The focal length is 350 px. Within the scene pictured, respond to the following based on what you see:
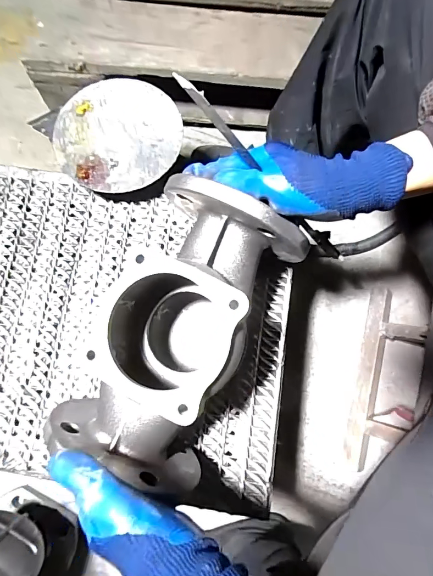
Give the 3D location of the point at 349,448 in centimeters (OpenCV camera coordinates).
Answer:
(21.9, 26.3, 58.4)

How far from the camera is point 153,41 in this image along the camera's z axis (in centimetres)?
59.6

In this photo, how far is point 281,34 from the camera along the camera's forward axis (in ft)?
1.976

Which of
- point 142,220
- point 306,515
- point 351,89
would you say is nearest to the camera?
point 351,89

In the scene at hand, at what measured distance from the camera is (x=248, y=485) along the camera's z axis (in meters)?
0.418

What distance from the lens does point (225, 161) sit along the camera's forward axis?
32.3 cm

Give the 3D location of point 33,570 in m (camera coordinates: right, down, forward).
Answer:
(-0.226, 0.349, 0.451)

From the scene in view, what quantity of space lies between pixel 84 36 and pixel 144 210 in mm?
356

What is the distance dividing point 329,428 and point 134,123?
0.576m

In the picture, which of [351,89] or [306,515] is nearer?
[351,89]

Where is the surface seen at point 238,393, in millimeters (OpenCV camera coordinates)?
(27, 130, 441)

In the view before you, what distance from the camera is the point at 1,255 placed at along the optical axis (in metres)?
0.482

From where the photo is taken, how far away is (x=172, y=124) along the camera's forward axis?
466 millimetres

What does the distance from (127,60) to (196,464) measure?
0.622m

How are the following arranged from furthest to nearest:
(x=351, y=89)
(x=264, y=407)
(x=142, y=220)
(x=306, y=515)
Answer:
1. (x=306, y=515)
2. (x=142, y=220)
3. (x=264, y=407)
4. (x=351, y=89)

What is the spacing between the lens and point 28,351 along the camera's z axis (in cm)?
46.0

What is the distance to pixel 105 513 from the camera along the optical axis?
248 millimetres

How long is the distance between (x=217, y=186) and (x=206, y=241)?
0.209 ft

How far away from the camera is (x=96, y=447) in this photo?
321mm

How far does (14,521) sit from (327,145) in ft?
2.159

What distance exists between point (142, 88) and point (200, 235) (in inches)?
10.69

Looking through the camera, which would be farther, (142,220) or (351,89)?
(142,220)

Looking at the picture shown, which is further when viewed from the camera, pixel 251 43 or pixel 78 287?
pixel 251 43
